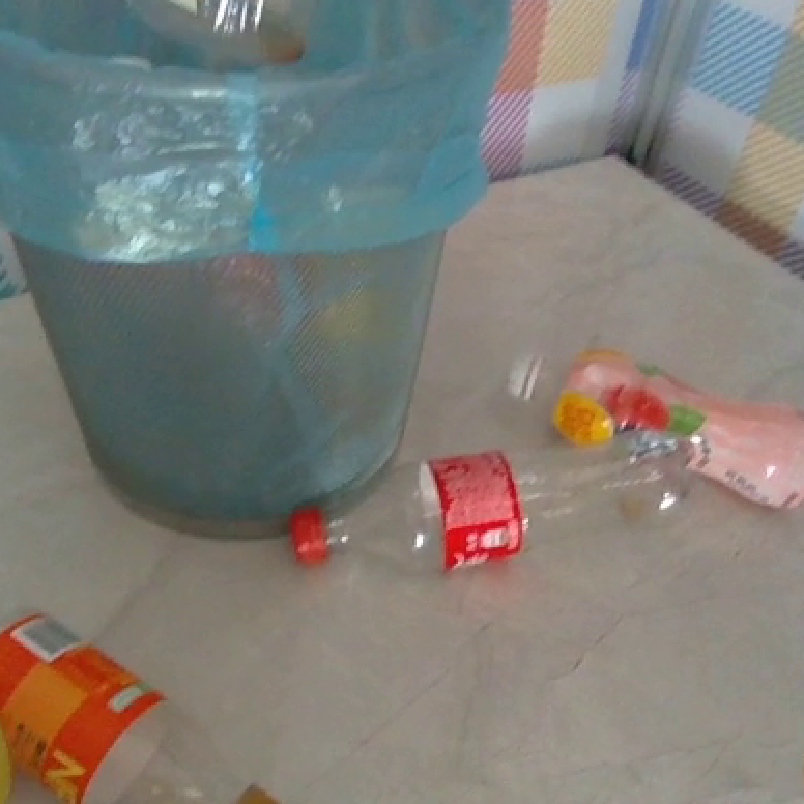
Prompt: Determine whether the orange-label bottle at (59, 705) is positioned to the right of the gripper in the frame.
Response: No.

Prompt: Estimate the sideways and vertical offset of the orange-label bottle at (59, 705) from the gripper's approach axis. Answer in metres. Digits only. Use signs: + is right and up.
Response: [-0.146, -0.183]

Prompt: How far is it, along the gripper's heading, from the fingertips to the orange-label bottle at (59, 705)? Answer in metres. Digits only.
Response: 0.191

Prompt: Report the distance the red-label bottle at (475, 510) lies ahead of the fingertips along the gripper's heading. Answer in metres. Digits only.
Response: 0.321

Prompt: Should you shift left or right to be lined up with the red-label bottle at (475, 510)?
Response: right

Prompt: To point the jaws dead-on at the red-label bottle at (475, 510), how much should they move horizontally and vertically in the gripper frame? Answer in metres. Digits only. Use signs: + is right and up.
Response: [0.042, -0.165]

